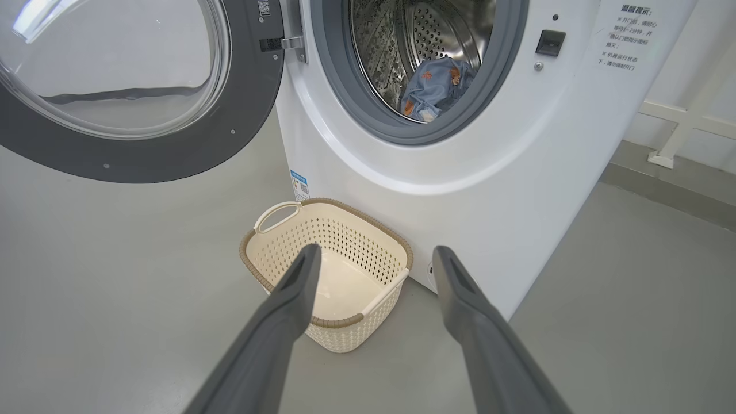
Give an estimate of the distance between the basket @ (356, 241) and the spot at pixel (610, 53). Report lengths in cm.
Around 47.4 centimeters.
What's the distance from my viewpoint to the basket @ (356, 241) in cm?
About 59.0 centimeters.
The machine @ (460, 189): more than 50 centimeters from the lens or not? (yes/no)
No.
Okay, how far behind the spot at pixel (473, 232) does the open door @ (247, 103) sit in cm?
The open door @ (247, 103) is farther by 8.0 centimeters.
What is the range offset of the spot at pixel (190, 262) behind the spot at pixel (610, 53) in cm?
Estimated 39.6 centimeters.
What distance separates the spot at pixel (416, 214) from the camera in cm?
Maybe 46.8 centimeters.
